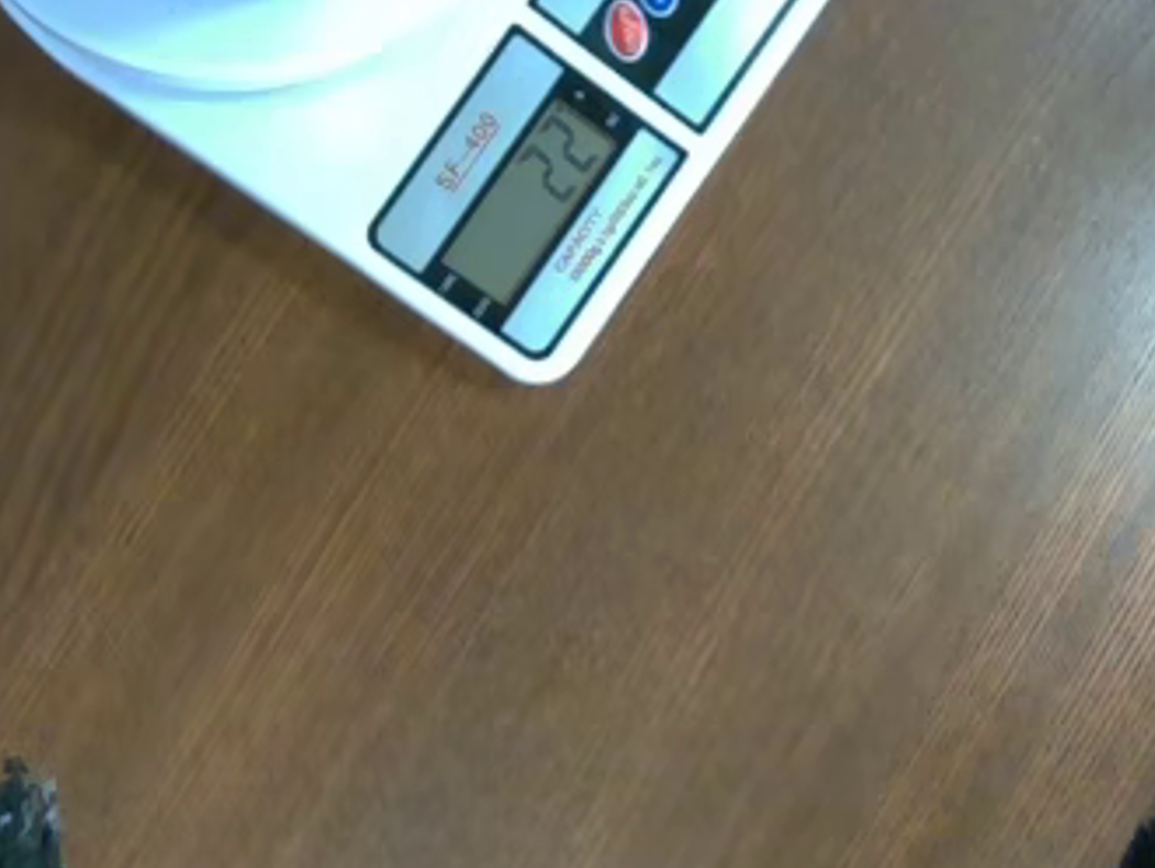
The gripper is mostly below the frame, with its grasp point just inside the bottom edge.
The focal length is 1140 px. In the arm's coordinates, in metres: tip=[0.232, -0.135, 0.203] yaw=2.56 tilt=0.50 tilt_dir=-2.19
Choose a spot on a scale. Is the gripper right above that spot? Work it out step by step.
Scale: pixel (470, 96)
Spot straight below the gripper: (590, 616)
Offset right in the picture ≈ -0.031 m
Offset up in the picture ≈ 0.134 m
Picture right, in the arm's axes = (cos(yaw), sin(yaw)) = (cos(2.56), sin(2.56)) = (-0.836, 0.549)
Picture up, in the arm's axes = (-sin(yaw), cos(yaw)) = (-0.549, -0.836)
Move = offset right * picture right + offset up * picture up = -0.031 * (-0.836, 0.549) + 0.134 * (-0.549, -0.836) = (-0.048, -0.129) m
Target = tip + move = (0.232, -0.135) + (-0.048, -0.129) = (0.184, -0.264) m
Length of the move = sqrt((-0.048)^2 + (-0.129)^2) = 0.138 m
Lined up (within 0.02 m)? 0.138 >= 0.02, so no
